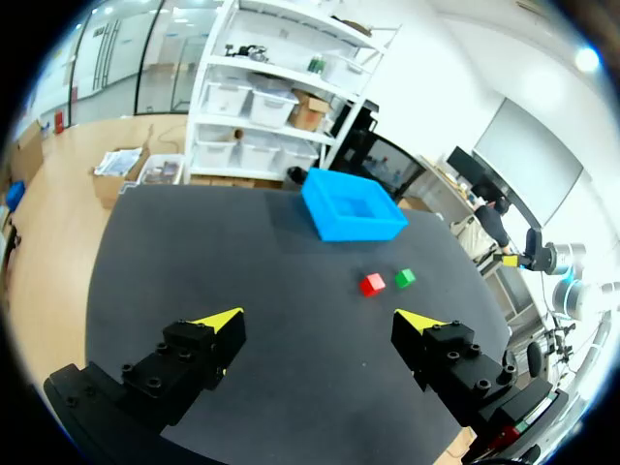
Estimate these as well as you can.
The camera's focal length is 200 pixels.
| the spot at pixel (x=286, y=206) distance from lens | 0.43 m |
| the spot at pixel (x=331, y=404) distance from lens | 0.20 m |
| the spot at pixel (x=158, y=339) distance from lens | 0.16 m |
| the spot at pixel (x=275, y=374) distance from lens | 0.21 m |
| the spot at pixel (x=457, y=136) distance from lens | 2.41 m |
| the spot at pixel (x=337, y=120) distance from lens | 1.74 m |
